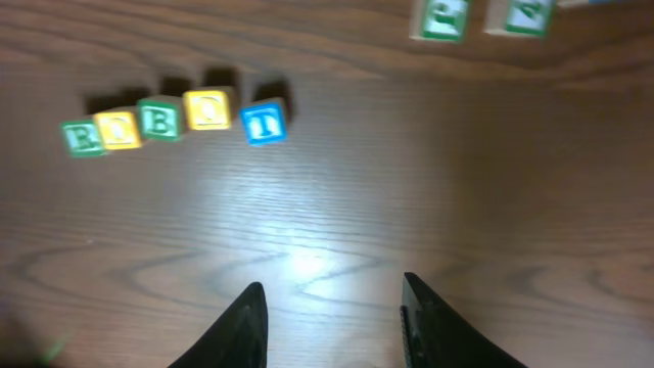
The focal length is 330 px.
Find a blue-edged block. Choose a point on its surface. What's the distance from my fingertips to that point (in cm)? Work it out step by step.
Where the fingertips would meet: at (322, 304), depth ≈ 9.5 cm
Blue-edged block: at (262, 116), depth ≈ 25.9 cm
Forward = object depth − fingertip depth = 25.9 − 9.5 = 16.4 cm
Right of the fingertips ≈ -4.8 cm
Down from the fingertips ≈ -8.7 cm
Total distance = √(forward² + right² + down²) = √(16.4² + (-4.8)² + (-8.7)²) = 19.2 cm
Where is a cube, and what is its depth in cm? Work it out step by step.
Location: (80, 131)
Edges: (76, 121), (89, 156)
Apparent size = √((89 − 76)² + (156 − 121)²) = 37 px
Real size ≈ 3.0 cm
Distance = focal length × real size ÷ apparent size = 330 × 3.0 ÷ 37 = 26.8 cm
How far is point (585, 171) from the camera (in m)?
0.306
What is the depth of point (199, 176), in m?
0.313
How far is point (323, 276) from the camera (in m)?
0.355
